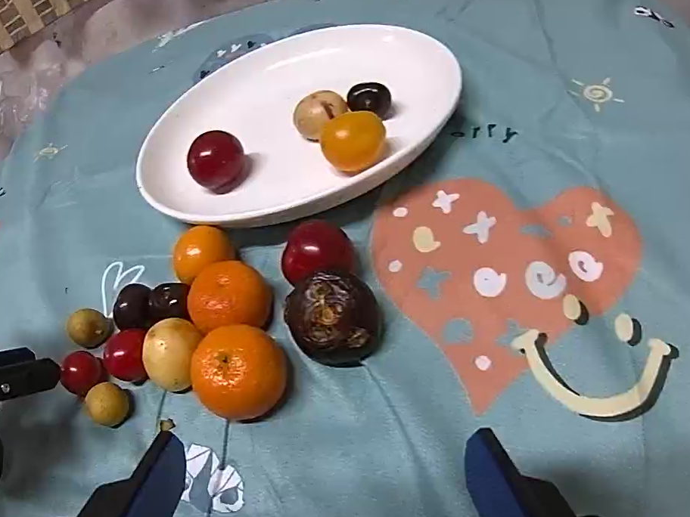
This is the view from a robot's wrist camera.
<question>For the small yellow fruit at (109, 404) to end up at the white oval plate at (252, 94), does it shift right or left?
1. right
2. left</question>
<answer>1</answer>
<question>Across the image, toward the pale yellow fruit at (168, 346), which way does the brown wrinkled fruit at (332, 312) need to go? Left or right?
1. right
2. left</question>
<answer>2</answer>
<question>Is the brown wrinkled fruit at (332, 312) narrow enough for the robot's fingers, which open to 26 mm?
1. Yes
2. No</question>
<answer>2</answer>
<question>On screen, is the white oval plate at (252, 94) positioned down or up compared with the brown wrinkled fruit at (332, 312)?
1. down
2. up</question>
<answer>2</answer>
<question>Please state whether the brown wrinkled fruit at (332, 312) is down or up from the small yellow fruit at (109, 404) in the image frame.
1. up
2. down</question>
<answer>1</answer>
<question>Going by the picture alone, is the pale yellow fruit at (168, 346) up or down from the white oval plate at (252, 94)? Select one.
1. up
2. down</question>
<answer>2</answer>
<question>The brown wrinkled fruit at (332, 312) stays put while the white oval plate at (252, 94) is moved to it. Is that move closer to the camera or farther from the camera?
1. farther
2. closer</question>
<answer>2</answer>
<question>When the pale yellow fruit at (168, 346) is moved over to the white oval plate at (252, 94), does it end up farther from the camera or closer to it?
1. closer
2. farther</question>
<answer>2</answer>
